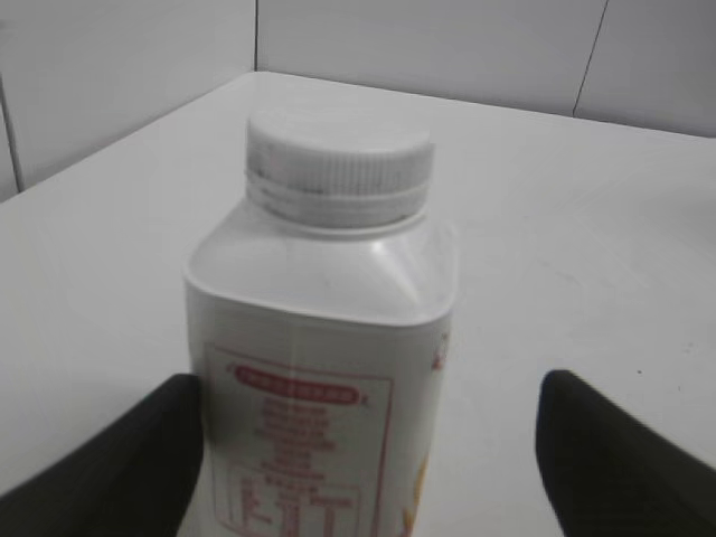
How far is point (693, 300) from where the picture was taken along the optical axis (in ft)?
1.054

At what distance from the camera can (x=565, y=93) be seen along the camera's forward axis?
27.59 inches

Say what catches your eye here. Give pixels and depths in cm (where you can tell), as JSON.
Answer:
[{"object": "cap", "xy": [339, 168]}, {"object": "bottle", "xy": [324, 336], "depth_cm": 10.2}]

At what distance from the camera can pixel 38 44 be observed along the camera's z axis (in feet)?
1.134

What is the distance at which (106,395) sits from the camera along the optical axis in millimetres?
210

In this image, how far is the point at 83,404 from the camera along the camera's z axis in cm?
20.5

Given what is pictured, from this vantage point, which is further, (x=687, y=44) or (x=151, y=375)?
(x=687, y=44)

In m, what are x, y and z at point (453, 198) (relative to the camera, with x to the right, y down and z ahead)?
(0.072, -0.039, 0.417)

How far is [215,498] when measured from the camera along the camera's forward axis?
13.2cm

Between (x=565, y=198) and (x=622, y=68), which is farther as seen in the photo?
(x=622, y=68)

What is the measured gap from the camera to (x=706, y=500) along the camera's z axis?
72 millimetres

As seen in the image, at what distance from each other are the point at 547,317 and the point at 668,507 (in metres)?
0.225

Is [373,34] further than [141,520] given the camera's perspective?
Yes

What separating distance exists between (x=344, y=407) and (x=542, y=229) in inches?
12.10

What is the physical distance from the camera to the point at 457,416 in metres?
0.220

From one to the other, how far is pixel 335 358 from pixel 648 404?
193 millimetres

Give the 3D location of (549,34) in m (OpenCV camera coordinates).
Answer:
(0.232, -0.261, 0.671)

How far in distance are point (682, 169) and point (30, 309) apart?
1.843 ft
